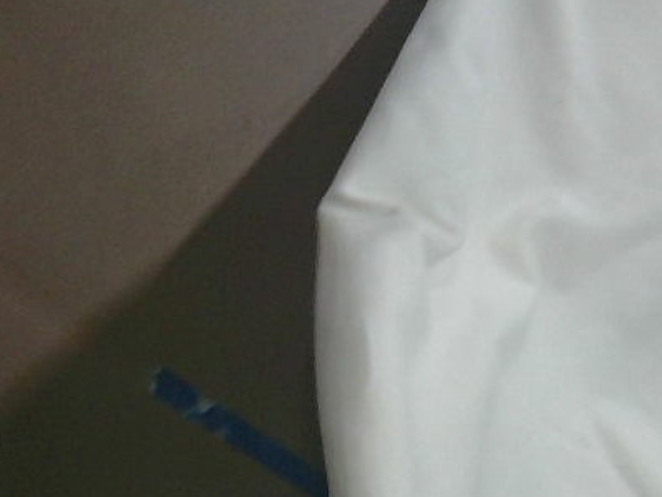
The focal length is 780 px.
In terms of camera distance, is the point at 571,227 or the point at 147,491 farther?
the point at 571,227

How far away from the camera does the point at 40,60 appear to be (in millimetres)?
274

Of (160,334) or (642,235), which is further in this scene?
(642,235)

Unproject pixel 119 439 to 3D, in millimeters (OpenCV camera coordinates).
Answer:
(-77, 69, 279)

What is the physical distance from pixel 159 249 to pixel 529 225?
0.141 m

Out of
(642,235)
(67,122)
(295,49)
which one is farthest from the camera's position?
(642,235)

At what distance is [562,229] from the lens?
0.307m

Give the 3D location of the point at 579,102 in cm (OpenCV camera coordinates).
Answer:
(10.0, -5.8, 31.4)

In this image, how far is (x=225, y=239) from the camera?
0.966 ft

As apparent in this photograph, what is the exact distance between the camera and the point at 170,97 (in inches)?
11.37

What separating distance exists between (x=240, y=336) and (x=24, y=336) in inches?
3.00

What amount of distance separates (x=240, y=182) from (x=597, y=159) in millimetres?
143

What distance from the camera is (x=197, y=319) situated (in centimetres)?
28.9

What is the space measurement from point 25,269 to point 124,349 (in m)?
0.043

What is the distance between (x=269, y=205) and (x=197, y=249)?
0.106 feet

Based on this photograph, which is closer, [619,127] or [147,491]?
[147,491]

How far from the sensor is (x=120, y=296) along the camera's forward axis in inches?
11.05

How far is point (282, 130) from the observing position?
302mm

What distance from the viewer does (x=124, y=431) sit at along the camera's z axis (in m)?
0.280

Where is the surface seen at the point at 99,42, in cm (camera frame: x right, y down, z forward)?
(-8.1, -7.2, 28.0)

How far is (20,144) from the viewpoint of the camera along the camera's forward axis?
10.71 inches

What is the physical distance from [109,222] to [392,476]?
0.156 m

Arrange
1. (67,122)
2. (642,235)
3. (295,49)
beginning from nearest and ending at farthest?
(67,122)
(295,49)
(642,235)
